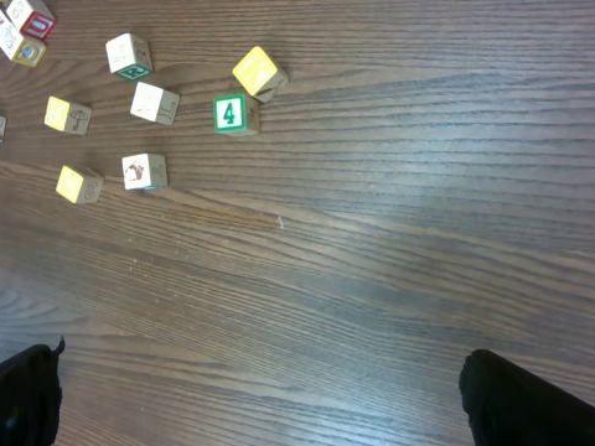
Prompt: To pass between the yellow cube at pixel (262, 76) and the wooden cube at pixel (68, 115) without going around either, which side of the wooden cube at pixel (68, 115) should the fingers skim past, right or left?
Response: right

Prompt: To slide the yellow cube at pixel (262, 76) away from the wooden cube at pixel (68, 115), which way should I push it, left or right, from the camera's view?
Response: right

